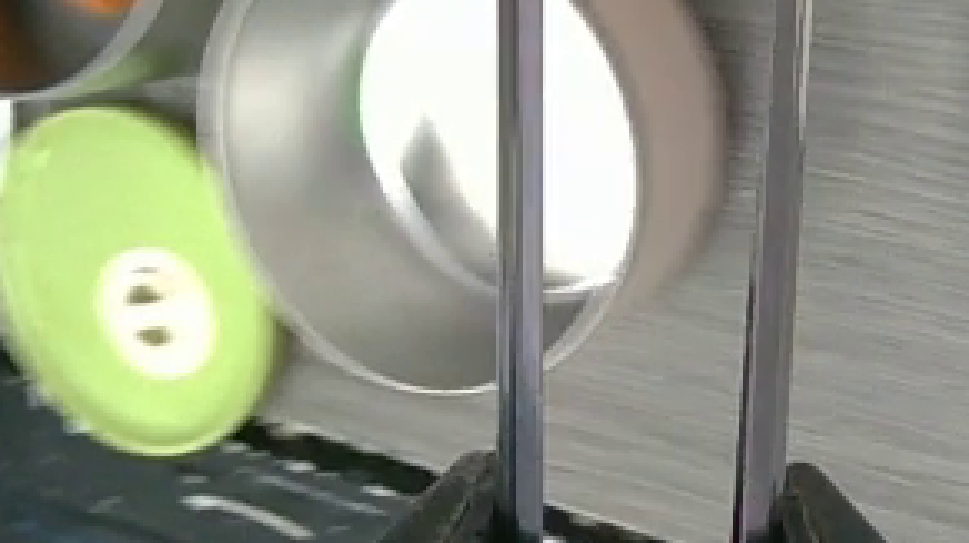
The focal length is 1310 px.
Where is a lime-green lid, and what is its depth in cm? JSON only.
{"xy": [131, 311], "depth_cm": 42.2}
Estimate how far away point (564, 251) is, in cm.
35.9
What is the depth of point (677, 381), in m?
0.366
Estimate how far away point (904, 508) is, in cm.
35.1
